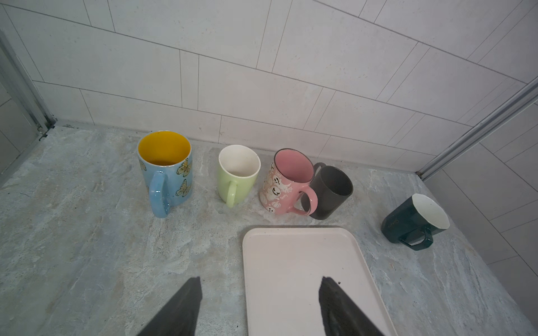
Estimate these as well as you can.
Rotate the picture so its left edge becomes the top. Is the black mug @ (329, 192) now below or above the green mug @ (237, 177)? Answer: below
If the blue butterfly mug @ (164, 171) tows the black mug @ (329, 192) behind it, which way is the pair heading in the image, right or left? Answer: left
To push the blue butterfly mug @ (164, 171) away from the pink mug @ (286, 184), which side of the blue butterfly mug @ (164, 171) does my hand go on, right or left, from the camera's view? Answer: right
